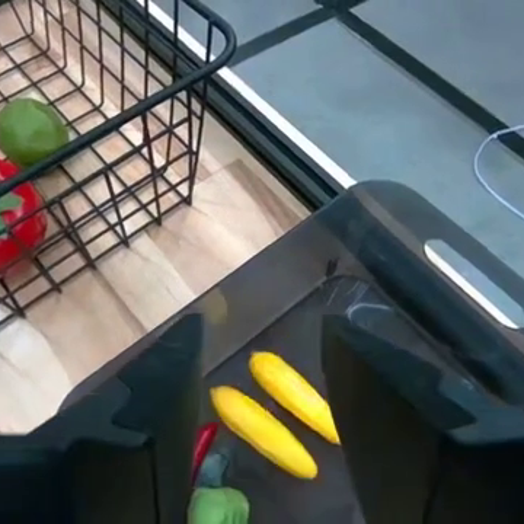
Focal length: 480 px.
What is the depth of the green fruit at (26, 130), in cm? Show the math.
Actual size ≈ 4.2 cm
Edge pixels: (0, 148), (54, 112)
Apparent size = √((54 − 0)² + (148 − 112)²) = 65 px
Depth = focal length × actual size / apparent size = 480 × 4.2 / 65 = 31.0 cm
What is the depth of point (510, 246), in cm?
126.3
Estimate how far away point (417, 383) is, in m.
0.072
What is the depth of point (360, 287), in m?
0.290
